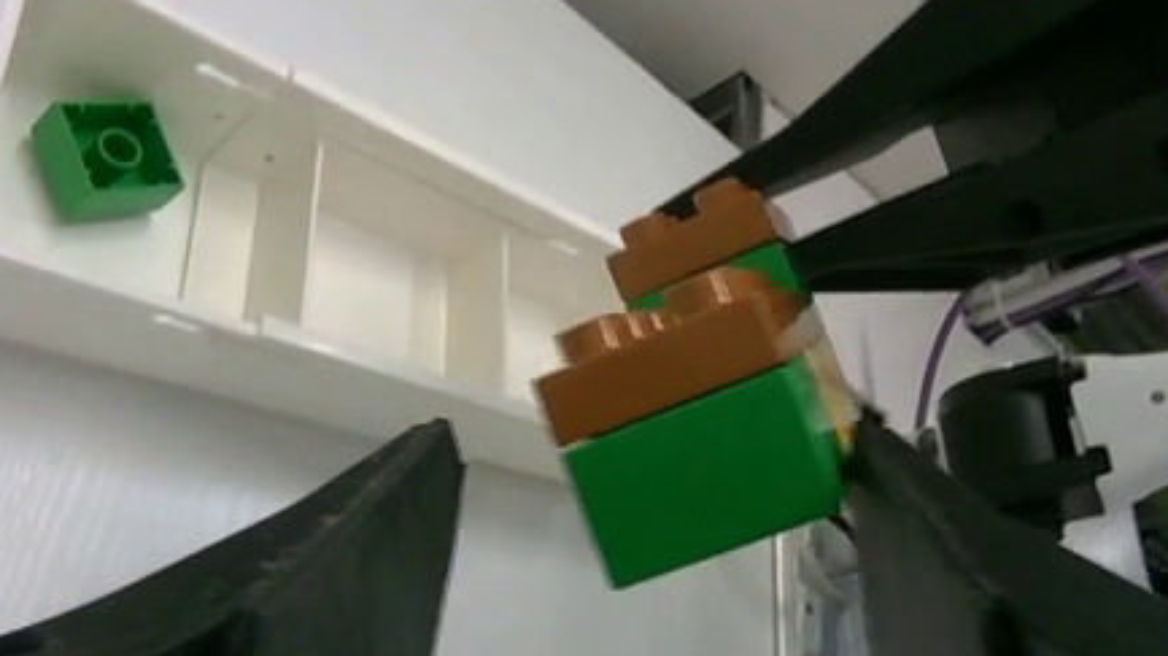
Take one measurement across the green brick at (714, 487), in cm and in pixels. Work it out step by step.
True size ~ 1.9 cm
Edge pixels: (683, 405), (737, 546)
Apparent size = sqrt((737 - 683)**2 + (546 - 405)**2) = 151 px
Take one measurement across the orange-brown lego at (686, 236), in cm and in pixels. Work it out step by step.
True size ~ 3.2 cm
Edge pixels: (608, 268), (768, 204)
Apparent size = sqrt((768 - 608)**2 + (268 - 204)**2) = 172 px
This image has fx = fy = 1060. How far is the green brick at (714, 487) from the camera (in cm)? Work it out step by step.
Depth = focal length * true size / apparent size = 1060 * 1.9 / 151 = 13.3 cm
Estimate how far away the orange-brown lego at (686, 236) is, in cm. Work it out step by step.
Depth = focal length * true size / apparent size = 1060 * 3.2 / 172 = 19.7 cm
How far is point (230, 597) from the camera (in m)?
0.09
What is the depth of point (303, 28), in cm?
44.0
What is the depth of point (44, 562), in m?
0.29
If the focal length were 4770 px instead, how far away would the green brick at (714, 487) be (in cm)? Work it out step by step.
Depth = focal length * true size / apparent size = 4770 * 1.9 / 151 = 60.0 cm
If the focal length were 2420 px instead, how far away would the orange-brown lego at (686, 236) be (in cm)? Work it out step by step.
Depth = focal length * true size / apparent size = 2420 * 3.2 / 172 = 45.0 cm
